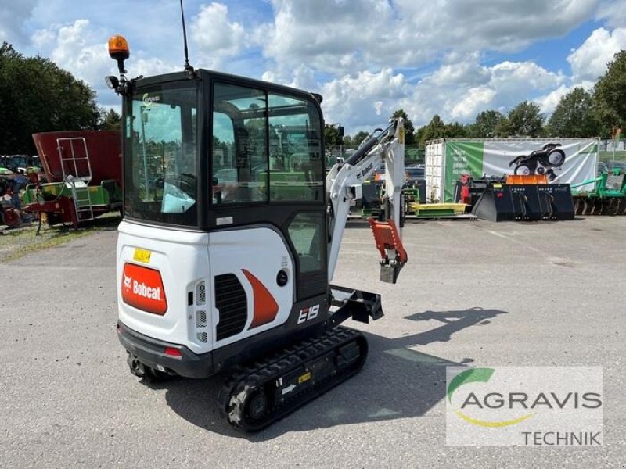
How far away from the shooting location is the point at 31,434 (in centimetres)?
350

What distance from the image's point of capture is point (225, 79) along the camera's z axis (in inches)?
127

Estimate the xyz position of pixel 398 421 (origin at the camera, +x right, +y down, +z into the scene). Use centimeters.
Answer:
(66, 144, 361)

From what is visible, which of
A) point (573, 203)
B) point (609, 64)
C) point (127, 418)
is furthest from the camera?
point (609, 64)

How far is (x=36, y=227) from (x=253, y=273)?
13467 mm

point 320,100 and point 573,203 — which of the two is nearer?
point 320,100

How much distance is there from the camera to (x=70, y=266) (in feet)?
29.3

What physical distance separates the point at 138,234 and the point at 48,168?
12233 millimetres

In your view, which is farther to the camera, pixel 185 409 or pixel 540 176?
pixel 540 176

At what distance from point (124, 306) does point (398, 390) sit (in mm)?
2396

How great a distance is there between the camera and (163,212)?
3389 millimetres

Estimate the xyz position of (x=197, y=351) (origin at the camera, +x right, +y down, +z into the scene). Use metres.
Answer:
(-0.80, 0.81, 3.24)

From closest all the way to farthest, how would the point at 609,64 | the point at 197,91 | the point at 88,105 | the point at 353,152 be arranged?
the point at 197,91
the point at 353,152
the point at 609,64
the point at 88,105

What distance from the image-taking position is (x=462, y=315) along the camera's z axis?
6051 millimetres

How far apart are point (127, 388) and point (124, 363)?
0.53 meters

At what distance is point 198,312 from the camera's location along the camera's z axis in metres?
3.21

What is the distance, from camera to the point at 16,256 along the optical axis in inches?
393

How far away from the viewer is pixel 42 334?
5488mm

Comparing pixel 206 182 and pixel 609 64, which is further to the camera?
pixel 609 64

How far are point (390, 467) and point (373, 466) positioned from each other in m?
0.11

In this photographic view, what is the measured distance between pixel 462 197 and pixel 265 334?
14489mm

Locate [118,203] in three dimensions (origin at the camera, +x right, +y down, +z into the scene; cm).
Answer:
(-592, -94, 1427)

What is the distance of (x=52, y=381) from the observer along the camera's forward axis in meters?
4.35
